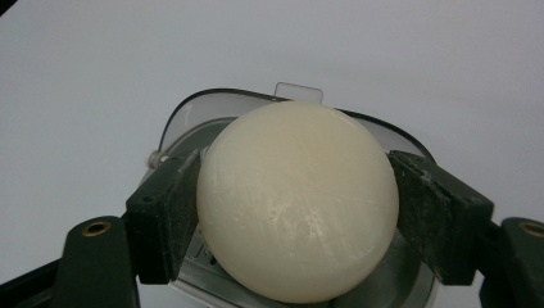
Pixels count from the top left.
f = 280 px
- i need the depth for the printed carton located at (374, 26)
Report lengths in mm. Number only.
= no printed carton in view
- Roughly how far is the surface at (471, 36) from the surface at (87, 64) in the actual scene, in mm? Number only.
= 327
